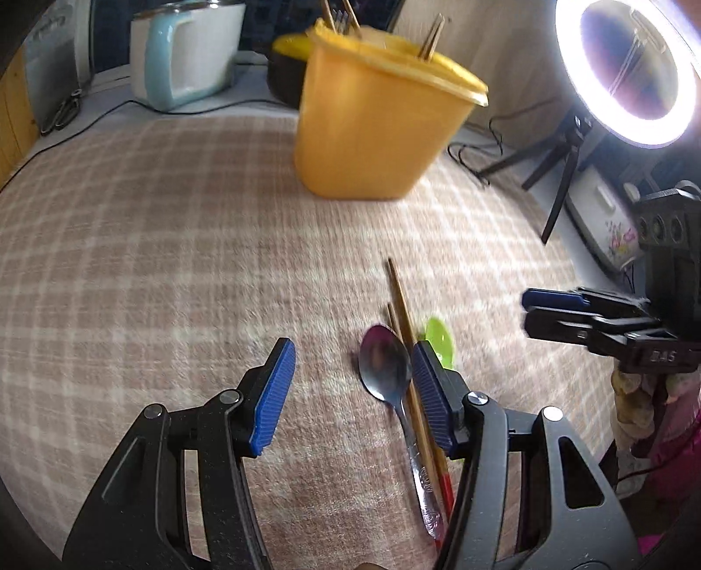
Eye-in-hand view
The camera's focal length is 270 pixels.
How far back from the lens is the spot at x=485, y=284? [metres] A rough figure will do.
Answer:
0.25 metres
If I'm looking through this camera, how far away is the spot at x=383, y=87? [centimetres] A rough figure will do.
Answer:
14 centimetres
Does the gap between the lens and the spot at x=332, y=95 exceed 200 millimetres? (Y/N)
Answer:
N
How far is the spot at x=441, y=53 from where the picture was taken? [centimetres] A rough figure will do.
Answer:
34 centimetres
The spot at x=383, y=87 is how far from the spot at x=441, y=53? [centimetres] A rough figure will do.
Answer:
38 centimetres
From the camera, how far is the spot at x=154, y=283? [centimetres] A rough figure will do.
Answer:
15 centimetres
